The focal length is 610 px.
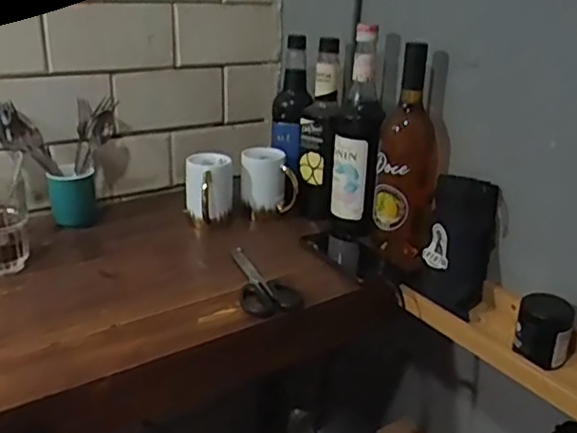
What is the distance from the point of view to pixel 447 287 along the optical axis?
0.813 metres

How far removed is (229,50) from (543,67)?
1.654ft

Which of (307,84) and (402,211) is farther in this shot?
(307,84)

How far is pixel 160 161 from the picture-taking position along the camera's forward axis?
1.029 m

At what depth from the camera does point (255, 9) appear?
1018 mm

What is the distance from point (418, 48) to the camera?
748mm

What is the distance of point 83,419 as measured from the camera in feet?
2.782

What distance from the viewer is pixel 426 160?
2.603ft

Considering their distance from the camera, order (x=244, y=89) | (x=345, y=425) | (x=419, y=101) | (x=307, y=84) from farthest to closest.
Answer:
1. (x=244, y=89)
2. (x=307, y=84)
3. (x=419, y=101)
4. (x=345, y=425)

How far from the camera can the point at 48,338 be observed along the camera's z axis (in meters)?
0.662

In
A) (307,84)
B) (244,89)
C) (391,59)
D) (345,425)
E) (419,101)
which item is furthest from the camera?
(244,89)

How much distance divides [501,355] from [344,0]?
0.549 metres

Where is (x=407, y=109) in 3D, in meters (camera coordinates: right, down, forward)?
(0.153, -0.137, 0.779)

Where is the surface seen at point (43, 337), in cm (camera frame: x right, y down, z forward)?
(-26.0, 12.8, 66.1)

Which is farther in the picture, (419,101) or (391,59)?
(391,59)

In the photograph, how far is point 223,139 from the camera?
1077 millimetres

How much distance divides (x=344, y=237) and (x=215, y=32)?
0.393 metres

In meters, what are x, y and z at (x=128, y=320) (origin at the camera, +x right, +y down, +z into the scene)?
(-0.180, 0.117, 0.698)

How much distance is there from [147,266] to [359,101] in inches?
14.58

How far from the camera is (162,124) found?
100.5 centimetres

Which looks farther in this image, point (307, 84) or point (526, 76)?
point (307, 84)

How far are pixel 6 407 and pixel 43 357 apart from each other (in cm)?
6.6

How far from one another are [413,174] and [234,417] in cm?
60.8
